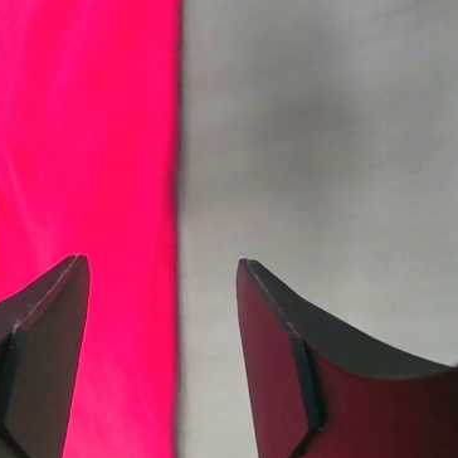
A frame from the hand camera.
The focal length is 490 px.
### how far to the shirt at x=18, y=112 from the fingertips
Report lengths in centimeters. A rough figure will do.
13cm

